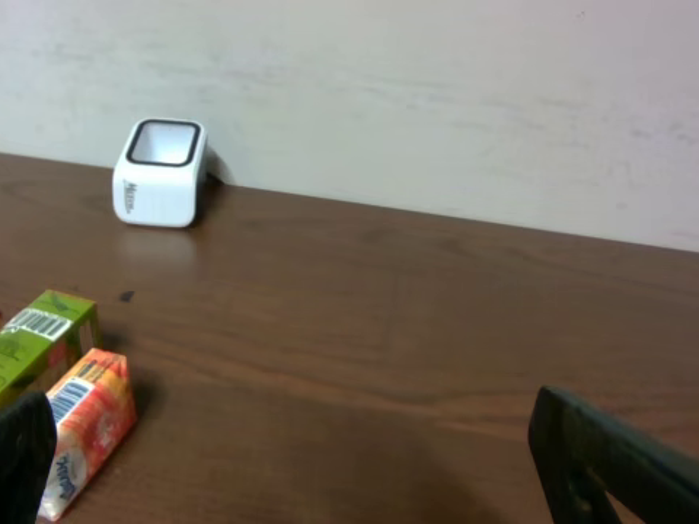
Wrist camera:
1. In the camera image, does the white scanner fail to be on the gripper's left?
No.
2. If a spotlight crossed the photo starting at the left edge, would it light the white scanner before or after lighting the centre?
Before.
